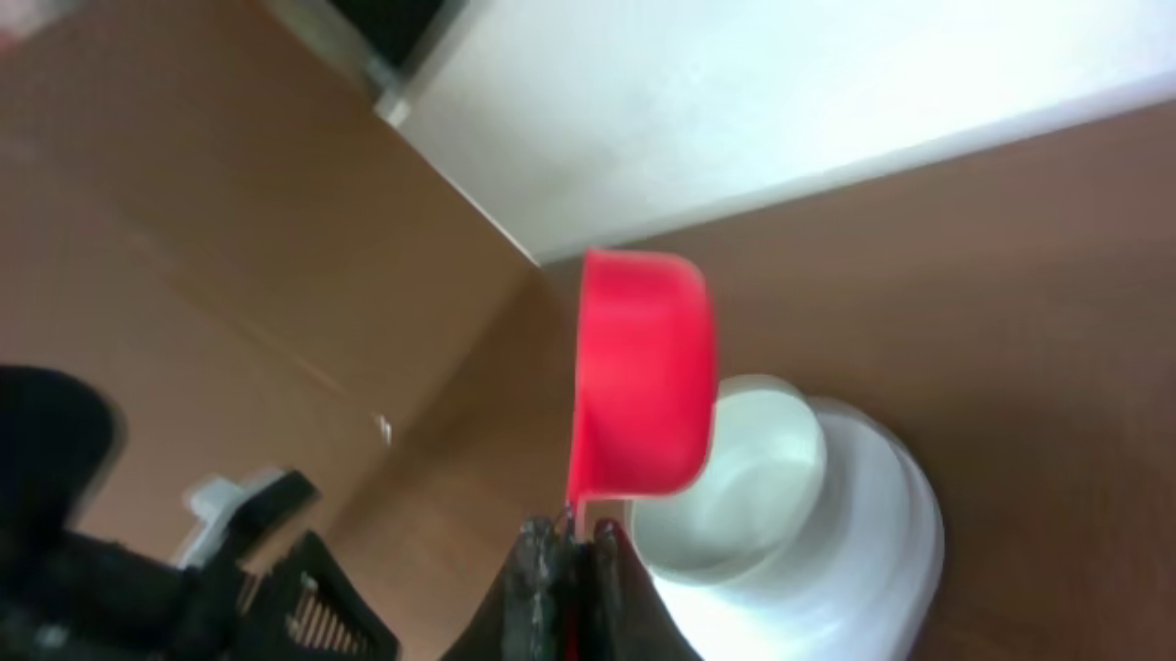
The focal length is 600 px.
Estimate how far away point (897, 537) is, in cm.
28.0
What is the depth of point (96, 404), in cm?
23.0
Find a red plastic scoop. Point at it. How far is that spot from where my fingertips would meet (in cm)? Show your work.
Where the fingertips would meet: at (581, 548), depth ≈ 9.5 cm
Red plastic scoop: at (647, 384), depth ≈ 9.6 cm
Ahead = object depth - fingertip depth = 9.6 - 9.5 = 0.1 cm
Right of the fingertips ≈ 1.1 cm
Down from the fingertips ≈ -2.6 cm
Total distance = √(ahead² + right² + down²) = √(0.1² + 1.1² + (-2.6)²) = 2.8 cm
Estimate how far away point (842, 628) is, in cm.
27.2
